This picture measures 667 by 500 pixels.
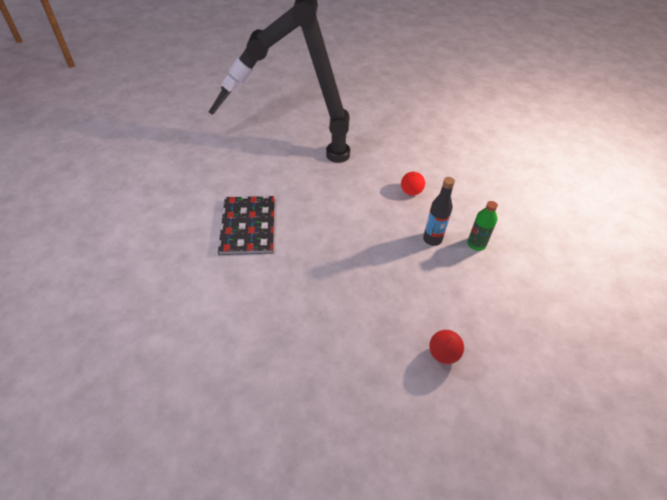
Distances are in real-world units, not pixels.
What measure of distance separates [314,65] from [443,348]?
2.943ft

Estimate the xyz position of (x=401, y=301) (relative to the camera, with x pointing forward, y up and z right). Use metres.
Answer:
(1.251, -0.139, 0.184)

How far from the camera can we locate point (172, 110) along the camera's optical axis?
5.945 feet

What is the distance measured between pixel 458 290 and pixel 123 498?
92.7 centimetres

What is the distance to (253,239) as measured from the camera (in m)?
1.36

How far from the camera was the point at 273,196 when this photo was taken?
1.49 meters

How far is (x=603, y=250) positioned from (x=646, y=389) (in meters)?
0.45

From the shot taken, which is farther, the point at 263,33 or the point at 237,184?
the point at 237,184

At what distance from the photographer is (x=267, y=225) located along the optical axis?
1.40m

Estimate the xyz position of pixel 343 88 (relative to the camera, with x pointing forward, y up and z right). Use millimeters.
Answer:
(1954, 682, 44)

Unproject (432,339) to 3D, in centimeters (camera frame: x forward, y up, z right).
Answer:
(111.5, -21.6, 23.8)

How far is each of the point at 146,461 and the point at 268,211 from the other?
2.490ft

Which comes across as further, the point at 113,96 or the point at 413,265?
the point at 113,96

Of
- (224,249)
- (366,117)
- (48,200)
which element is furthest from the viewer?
(366,117)

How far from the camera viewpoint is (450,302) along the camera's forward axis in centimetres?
125.2

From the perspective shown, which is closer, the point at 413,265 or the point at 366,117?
the point at 413,265

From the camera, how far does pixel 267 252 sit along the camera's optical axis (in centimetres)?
134.4

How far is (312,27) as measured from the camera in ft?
4.25

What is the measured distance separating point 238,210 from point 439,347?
2.426ft

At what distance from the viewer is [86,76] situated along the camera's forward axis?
1.96 meters

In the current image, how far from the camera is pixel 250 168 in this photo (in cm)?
159.5

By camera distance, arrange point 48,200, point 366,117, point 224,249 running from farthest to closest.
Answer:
point 366,117, point 48,200, point 224,249

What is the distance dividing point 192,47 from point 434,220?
5.031 feet
